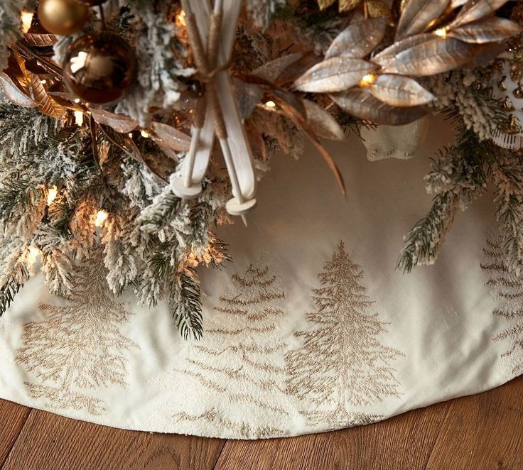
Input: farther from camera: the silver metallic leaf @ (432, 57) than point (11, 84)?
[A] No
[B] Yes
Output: A
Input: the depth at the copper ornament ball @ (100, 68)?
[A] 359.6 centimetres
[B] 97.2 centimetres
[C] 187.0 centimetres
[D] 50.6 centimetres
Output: B
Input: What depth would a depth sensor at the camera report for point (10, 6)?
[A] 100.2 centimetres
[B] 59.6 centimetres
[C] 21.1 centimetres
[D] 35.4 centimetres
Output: A
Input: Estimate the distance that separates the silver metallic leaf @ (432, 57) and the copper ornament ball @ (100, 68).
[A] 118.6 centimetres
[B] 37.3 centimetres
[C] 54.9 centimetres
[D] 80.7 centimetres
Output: B
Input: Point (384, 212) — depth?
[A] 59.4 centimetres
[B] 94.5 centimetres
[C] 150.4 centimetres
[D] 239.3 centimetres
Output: C
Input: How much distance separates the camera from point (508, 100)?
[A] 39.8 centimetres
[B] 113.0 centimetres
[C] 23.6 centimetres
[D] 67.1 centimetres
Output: B
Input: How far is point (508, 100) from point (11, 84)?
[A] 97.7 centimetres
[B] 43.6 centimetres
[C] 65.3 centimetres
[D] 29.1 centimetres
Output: C
